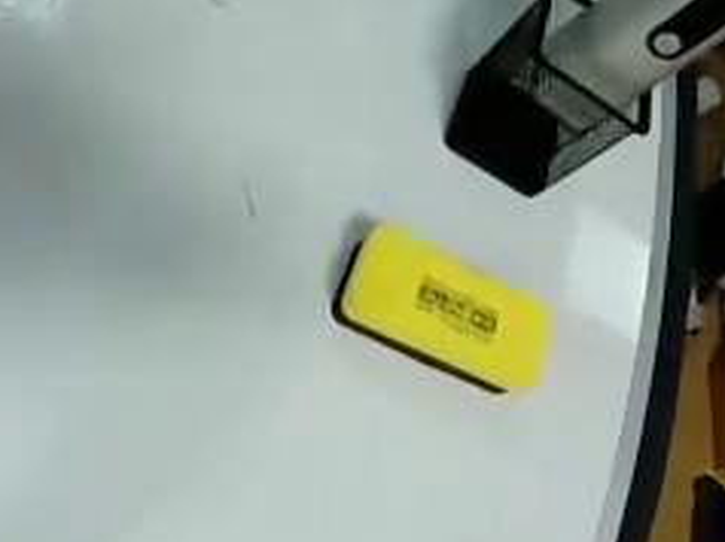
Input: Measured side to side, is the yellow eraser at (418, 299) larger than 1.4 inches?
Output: Yes.
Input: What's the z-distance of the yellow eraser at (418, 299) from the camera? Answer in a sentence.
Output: The estimated depth of the yellow eraser at (418, 299) from the camera is 11.8 inches.
